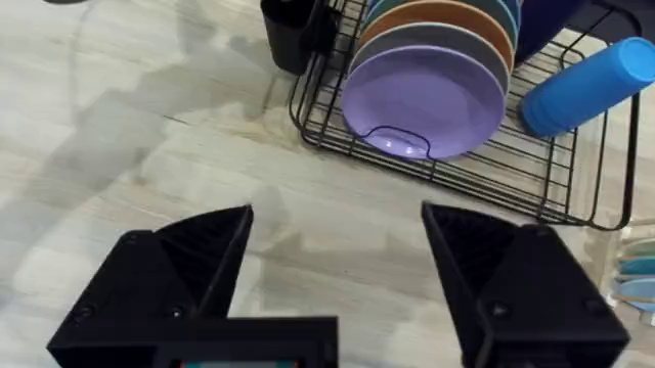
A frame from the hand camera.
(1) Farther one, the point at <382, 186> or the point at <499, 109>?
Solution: the point at <382, 186>
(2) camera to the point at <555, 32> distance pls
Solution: 45.0 cm
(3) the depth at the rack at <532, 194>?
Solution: 50.9 cm
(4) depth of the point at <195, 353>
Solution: 10.2 cm
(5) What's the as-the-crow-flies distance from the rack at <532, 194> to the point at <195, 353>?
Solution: 51.2 cm
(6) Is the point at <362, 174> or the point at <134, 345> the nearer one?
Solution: the point at <134, 345>
